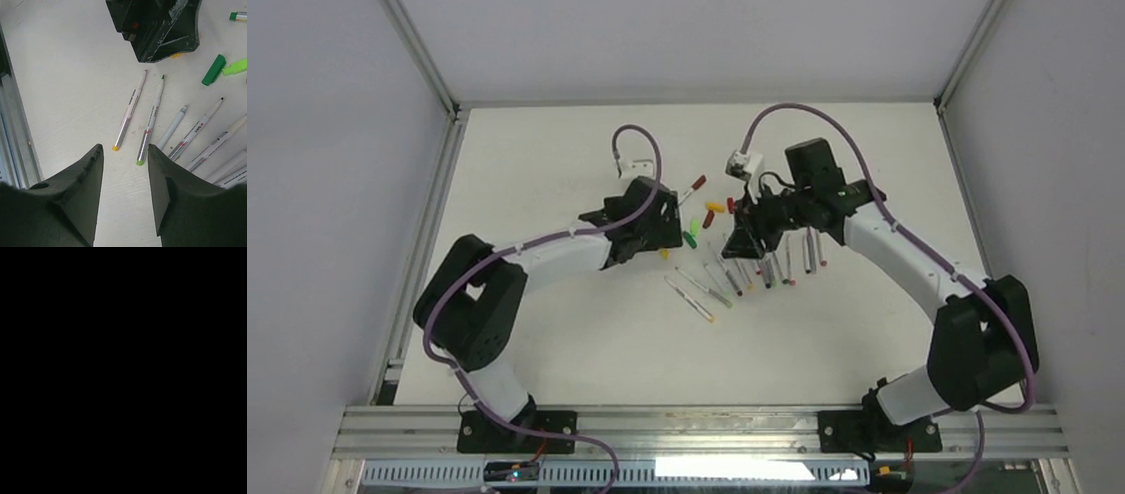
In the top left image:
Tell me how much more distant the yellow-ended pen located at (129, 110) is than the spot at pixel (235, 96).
4.7 cm

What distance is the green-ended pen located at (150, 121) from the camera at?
28.9 cm

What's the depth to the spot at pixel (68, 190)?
6.8 cm

